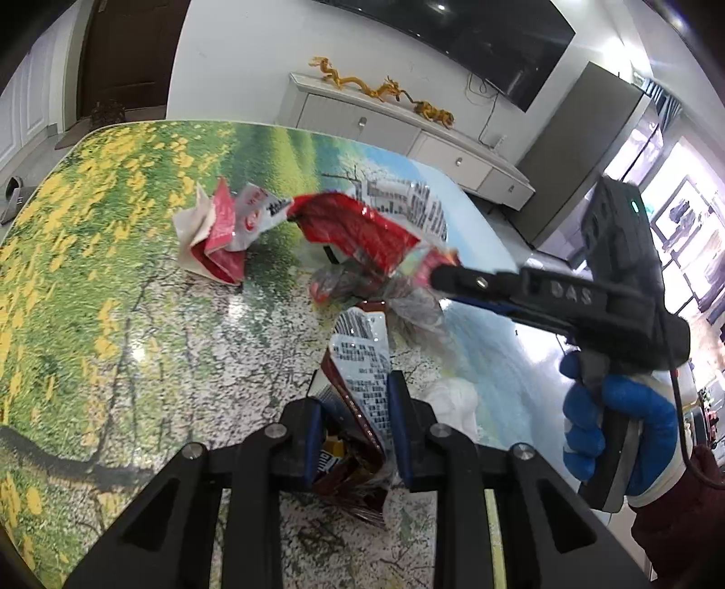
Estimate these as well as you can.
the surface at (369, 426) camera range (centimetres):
10
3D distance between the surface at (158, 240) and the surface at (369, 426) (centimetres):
17
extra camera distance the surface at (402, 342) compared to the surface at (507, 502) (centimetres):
13
